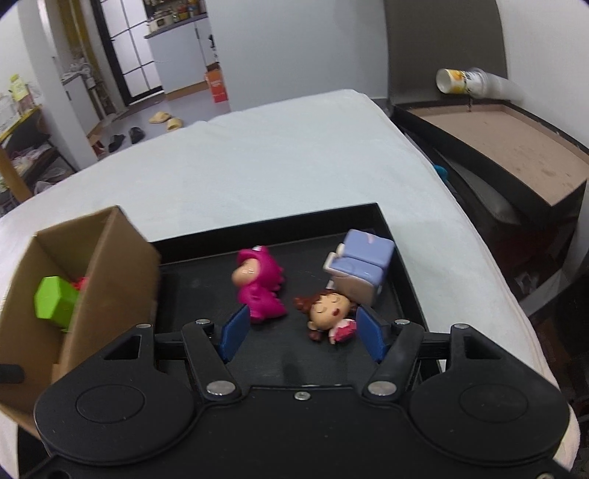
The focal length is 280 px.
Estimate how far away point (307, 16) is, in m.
0.982
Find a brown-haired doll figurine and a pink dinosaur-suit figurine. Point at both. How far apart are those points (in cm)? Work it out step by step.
Brown-haired doll figurine: at (328, 310), depth ~ 18.7 cm
Pink dinosaur-suit figurine: at (259, 286), depth ~ 20.8 cm
Difference in the image plane ~ 5.3 cm
Depth difference = 20.8 - 18.7 = 2.1 cm
Total distance = sqrt(difference in the image plane**2 + depth difference**2) = sqrt(5.3**2 + 2.1**2) = 5.7 cm
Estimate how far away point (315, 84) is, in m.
1.272
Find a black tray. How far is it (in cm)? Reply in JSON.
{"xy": [369, 217], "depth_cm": 25.1}
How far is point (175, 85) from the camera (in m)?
1.987
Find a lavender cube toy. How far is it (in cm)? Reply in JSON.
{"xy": [362, 263], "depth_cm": 19.3}
